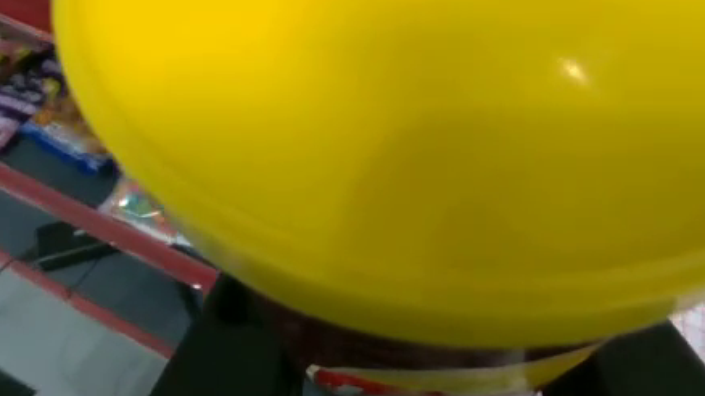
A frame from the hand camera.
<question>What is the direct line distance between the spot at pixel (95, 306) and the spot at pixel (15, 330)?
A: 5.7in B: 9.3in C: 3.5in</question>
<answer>B</answer>
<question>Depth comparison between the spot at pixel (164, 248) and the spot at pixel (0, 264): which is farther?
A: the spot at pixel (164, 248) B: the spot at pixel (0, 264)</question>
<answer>B</answer>
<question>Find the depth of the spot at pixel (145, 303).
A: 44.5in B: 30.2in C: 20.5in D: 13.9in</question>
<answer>A</answer>
